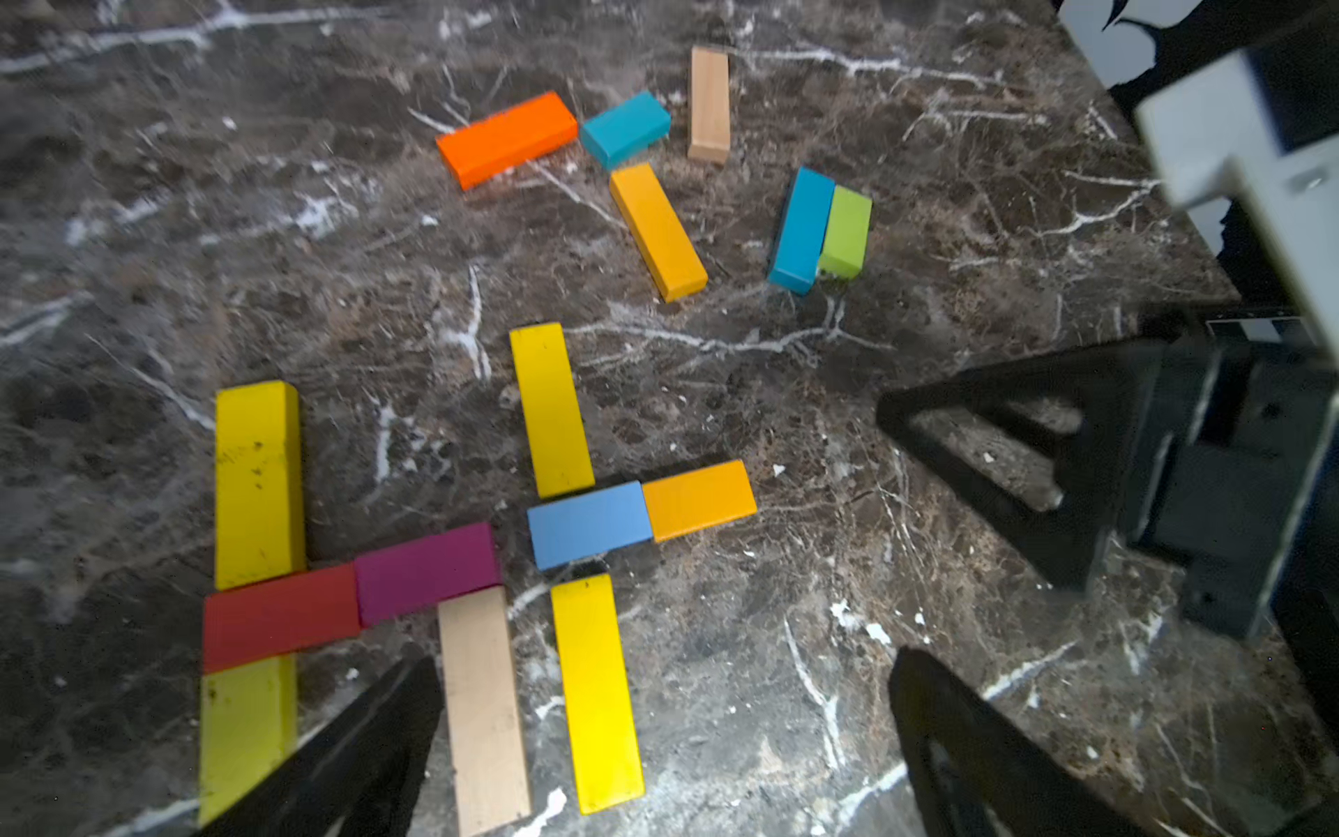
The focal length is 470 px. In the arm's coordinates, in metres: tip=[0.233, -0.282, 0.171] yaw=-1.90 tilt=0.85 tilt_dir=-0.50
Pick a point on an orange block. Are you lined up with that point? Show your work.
Orange block: pixel (532, 129)
Going straight down, the gripper lands at: (601, 627)
Gap right in the picture ≈ -0.058 m
Gap up in the picture ≈ 0.287 m
Picture right, in the arm's axes = (cos(yaw), sin(yaw)) = (cos(-1.90), sin(-1.90)) = (-0.323, -0.946)
Picture up, in the arm's axes = (-sin(yaw), cos(yaw)) = (0.946, -0.323)
Move = gap right × picture right + gap up × picture up = -0.058 × (-0.323, -0.946) + 0.287 × (0.946, -0.323) = (0.290, -0.038) m
Target = tip + move = (0.233, -0.282) + (0.290, -0.038) = (0.523, -0.320) m
Distance to move = √(0.290² + (-0.038)²) = 0.292 m
Lined up (within 0.02 m)? 0.292 ≥ 0.02, so no
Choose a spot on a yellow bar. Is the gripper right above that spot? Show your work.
Yellow bar: pixel (694, 501)
Going straight down, the gripper lands at: (601, 627)
Gap right in the picture ≈ 0.048 m
Gap up in the picture ≈ 0.059 m
Picture right, in the arm's axes = (cos(yaw), sin(yaw)) = (cos(-1.90), sin(-1.90)) = (-0.323, -0.946)
Picture up, in the arm's axes = (-sin(yaw), cos(yaw)) = (0.946, -0.323)
Move = gap right × picture right + gap up × picture up = 0.048 × (-0.323, -0.946) + 0.059 × (0.946, -0.323) = (0.040, -0.064) m
Target = tip + move = (0.233, -0.282) + (0.040, -0.064) = (0.273, -0.346) m
Distance to move = √(0.040² + (-0.064)²) = 0.075 m
Lined up (within 0.02 m)? 0.075 ≥ 0.02, so no
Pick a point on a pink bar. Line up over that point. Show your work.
Pink bar: pixel (415, 573)
Going straight down, the gripper lands at: (601, 627)
Gap right in the picture ≈ -0.088 m
Gap up in the picture ≈ 0.023 m
Picture right, in the arm's axes = (cos(yaw), sin(yaw)) = (cos(-1.90), sin(-1.90)) = (-0.323, -0.946)
Picture up, in the arm's axes = (-sin(yaw), cos(yaw)) = (0.946, -0.323)
Move = gap right × picture right + gap up × picture up = -0.088 × (-0.323, -0.946) + 0.023 × (0.946, -0.323) = (0.050, 0.076) m
Target = tip + move = (0.233, -0.282) + (0.050, 0.076) = (0.283, -0.206) m
Distance to move = √(0.050² + 0.076²) = 0.091 m
Already lined up (within 0.02 m)? 0.091 ≥ 0.02, so no
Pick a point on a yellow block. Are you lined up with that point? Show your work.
Yellow block: pixel (607, 757)
Going straight down, the gripper lands at: (601, 627)
Gap right in the picture ≈ 0.004 m
Gap up in the picture ≈ -0.050 m
Picture right, in the arm's axes = (cos(yaw), sin(yaw)) = (cos(-1.90), sin(-1.90)) = (-0.323, -0.946)
Picture up, in the arm's axes = (-sin(yaw), cos(yaw)) = (0.946, -0.323)
Move = gap right × picture right + gap up × picture up = 0.004 × (-0.323, -0.946) + (-0.050) × (0.946, -0.323) = (-0.049, 0.012) m
Target = tip + move = (0.233, -0.282) + (-0.049, 0.012) = (0.184, -0.270) m
Distance to move = √((-0.049)² + 0.012²) = 0.050 m
Lined up (within 0.02 m)? 0.050 ≥ 0.02, so no
